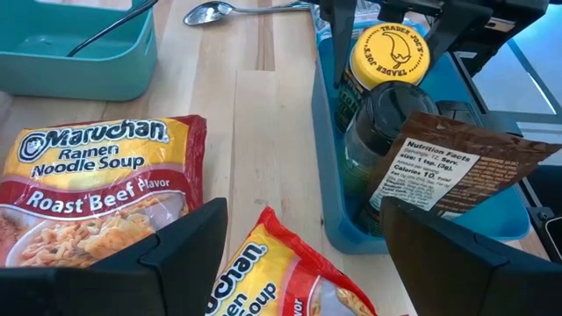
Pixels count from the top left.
- gripper to the red-and-yellow ramen noodle packet seen at column 281, row 283: go left or go right?
- left
- how far up or down should you move the gripper, in its own frame, to line up on the red-and-yellow ramen noodle packet seen at column 281, row 283?
- 0.073 metres down
- What's the distance to the red-and-yellow ramen noodle packet seen at column 281, row 283 from the camera position?
- 0.172 metres
